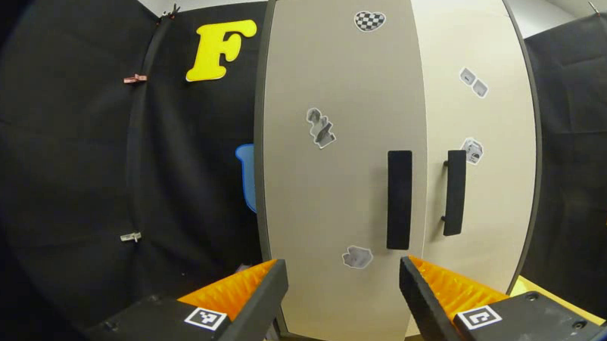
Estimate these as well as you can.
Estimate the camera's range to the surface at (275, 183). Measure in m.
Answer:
0.388 m
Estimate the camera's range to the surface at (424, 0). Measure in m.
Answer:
0.316 m
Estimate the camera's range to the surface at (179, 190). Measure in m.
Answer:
0.901 m
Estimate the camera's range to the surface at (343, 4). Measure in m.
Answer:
0.297 m
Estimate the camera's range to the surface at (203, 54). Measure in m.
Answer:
0.882 m
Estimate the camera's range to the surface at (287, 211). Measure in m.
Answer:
0.379 m
